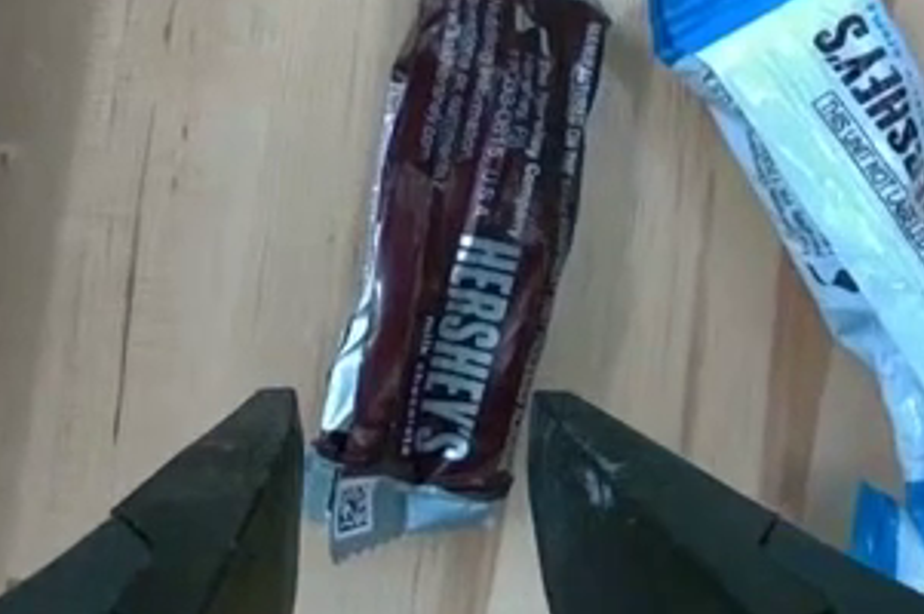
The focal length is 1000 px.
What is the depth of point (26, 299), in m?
0.143
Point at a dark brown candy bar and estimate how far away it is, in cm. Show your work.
Position in the image: (465, 274)
Edge pixels: (370, 214), (569, 253)
Apparent size = √((569 - 370)² + (253 - 214)²) = 203 px
True size ≈ 2.8 cm
Depth = focal length · true size / apparent size = 1000 · 2.8 / 203 = 13.8 cm
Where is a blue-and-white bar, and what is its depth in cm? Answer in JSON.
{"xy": [897, 213], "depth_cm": 12.5}
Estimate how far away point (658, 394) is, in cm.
14.5
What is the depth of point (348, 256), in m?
0.144
